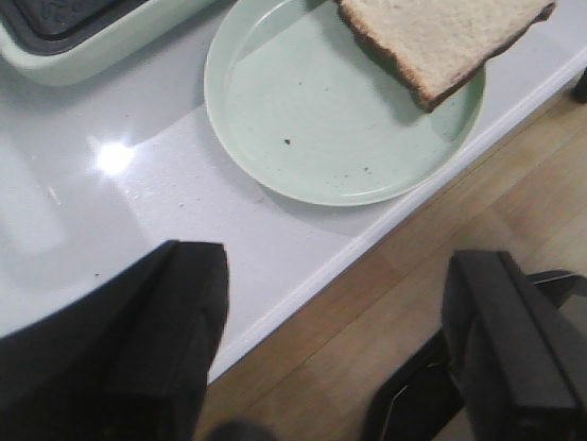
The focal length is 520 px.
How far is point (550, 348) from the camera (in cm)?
8.2
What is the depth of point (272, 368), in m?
1.024
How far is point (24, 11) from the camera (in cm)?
32.3
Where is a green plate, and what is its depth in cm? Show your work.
Position in the image: (312, 114)
Endpoints: (221, 25), (436, 170)
Size in the image = √((436 − 221)² + (170 − 25)²) = 259 px
Real size ≈ 17.6 cm
Distance = focal length × real size / size in the image = 520 × 17.6 / 259 = 35.3 cm
